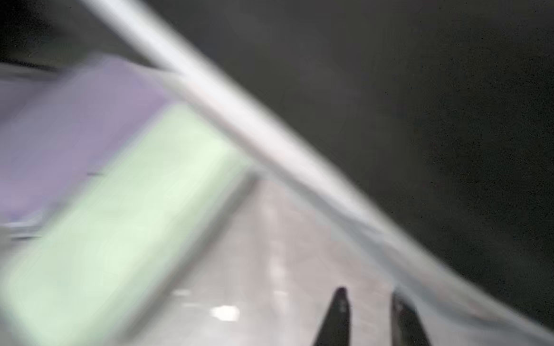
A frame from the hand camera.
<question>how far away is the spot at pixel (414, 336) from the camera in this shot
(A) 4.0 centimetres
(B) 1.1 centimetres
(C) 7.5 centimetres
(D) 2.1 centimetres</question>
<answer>(C) 7.5 centimetres</answer>
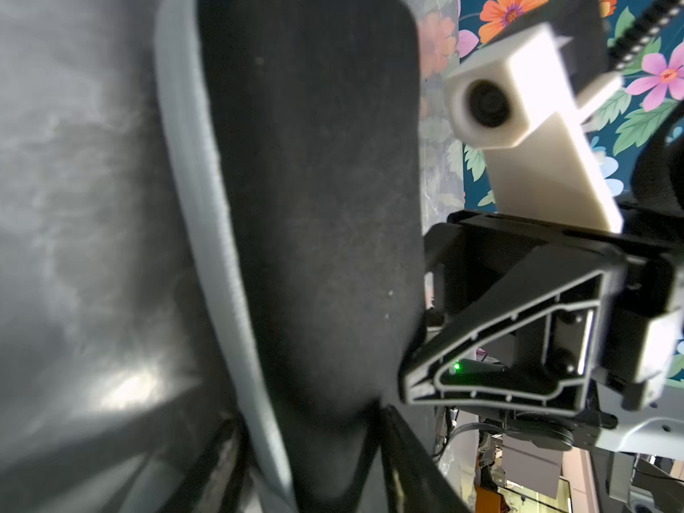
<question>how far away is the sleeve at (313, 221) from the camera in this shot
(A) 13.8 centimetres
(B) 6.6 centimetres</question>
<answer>(B) 6.6 centimetres</answer>
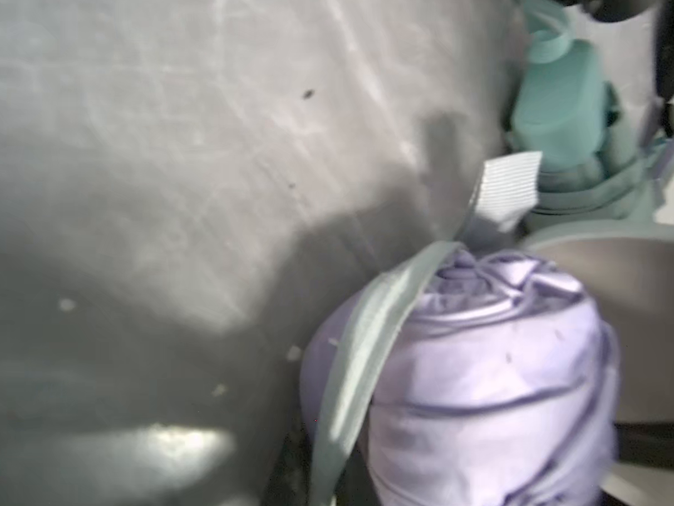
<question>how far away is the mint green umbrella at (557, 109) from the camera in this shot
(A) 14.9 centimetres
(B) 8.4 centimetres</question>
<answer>(A) 14.9 centimetres</answer>
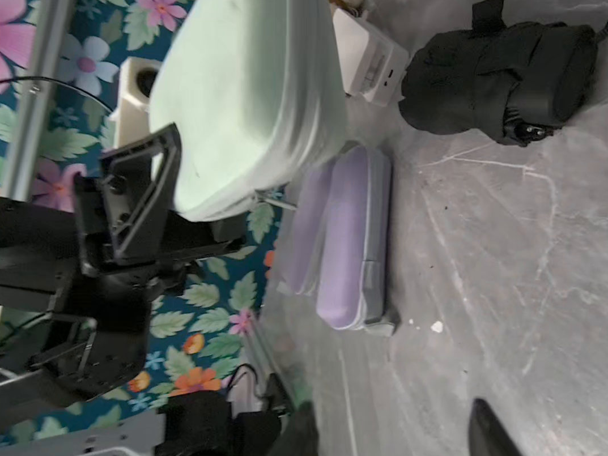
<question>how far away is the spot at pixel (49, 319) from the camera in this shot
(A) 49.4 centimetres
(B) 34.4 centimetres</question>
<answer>(B) 34.4 centimetres</answer>
